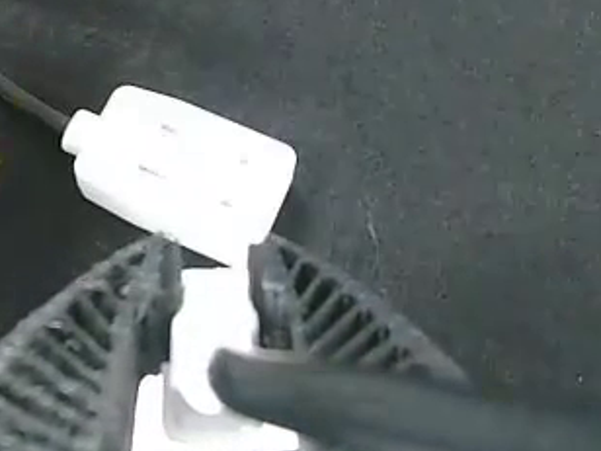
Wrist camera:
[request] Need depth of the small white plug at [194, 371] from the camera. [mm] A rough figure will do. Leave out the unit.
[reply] 119
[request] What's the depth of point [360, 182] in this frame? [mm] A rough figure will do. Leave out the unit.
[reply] 231
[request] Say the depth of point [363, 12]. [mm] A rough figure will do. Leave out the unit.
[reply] 244
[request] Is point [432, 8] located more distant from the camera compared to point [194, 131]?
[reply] Yes
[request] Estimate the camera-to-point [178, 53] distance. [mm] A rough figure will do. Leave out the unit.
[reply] 234
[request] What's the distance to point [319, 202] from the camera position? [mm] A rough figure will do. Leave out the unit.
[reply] 228
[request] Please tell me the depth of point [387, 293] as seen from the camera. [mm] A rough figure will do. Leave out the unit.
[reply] 225
